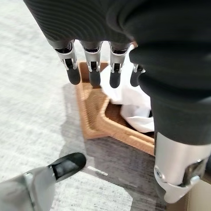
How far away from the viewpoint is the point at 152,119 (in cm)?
37.0

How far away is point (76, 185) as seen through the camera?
445 mm

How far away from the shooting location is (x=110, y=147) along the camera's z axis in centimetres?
52.2

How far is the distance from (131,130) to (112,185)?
262mm

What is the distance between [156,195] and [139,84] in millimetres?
573

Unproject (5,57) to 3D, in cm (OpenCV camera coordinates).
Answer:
(-41.4, -19.7, 57.2)

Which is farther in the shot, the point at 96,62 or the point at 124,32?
the point at 96,62

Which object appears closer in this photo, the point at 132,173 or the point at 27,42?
the point at 132,173

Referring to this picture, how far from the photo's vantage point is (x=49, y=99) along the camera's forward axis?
0.546 metres

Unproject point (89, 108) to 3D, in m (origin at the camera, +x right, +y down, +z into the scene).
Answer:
(-0.066, 0.013, 0.556)

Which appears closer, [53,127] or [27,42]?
[53,127]

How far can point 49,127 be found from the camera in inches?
19.74

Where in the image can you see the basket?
(99, 121)

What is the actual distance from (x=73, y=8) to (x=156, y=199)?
23.85 inches

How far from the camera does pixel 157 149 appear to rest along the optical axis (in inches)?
2.87

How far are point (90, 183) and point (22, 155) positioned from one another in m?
0.246

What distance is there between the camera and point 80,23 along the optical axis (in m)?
0.076

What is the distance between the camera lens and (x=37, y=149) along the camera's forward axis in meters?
0.461
